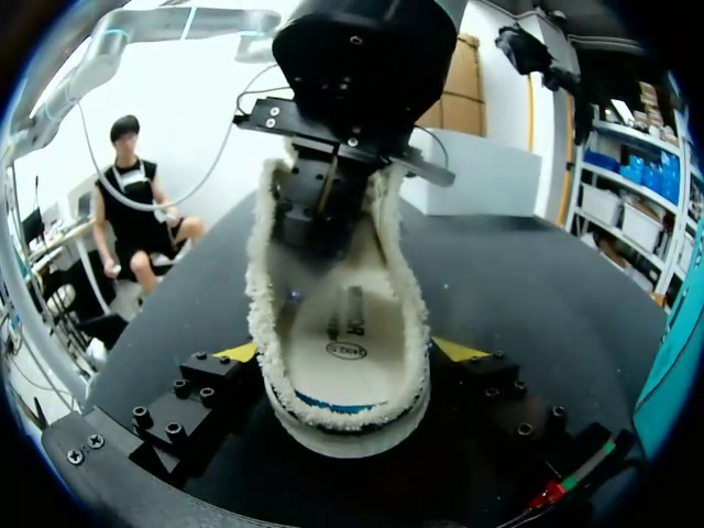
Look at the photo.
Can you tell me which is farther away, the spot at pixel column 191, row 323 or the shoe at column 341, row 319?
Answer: spot at pixel column 191, row 323
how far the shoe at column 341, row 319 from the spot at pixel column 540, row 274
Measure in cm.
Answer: 23.3
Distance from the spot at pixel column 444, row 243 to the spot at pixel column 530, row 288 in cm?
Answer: 11.8
